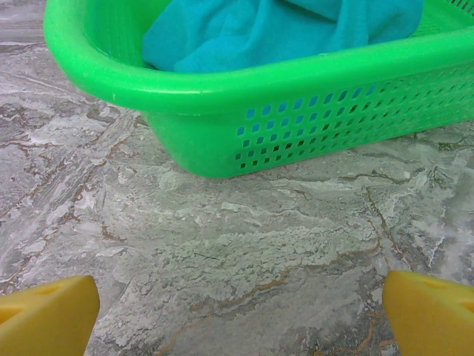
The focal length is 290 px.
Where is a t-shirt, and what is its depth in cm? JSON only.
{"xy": [282, 30], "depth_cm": 16.3}
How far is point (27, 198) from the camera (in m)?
0.178
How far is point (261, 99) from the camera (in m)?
0.095
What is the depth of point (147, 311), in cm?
14.0
